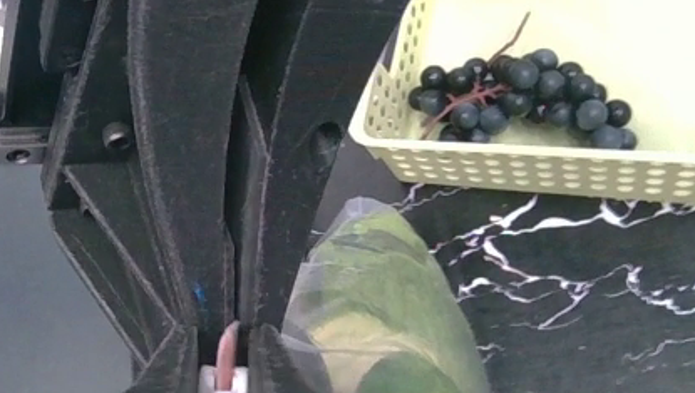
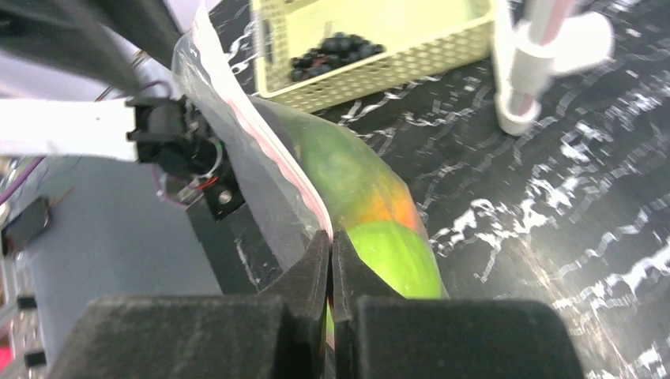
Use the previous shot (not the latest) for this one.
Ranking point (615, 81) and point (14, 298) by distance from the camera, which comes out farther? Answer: Point (14, 298).
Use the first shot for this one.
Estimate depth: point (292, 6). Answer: 0.129 metres.
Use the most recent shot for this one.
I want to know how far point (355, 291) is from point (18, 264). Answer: 0.893 metres.
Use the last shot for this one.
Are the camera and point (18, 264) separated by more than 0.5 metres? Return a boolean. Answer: True
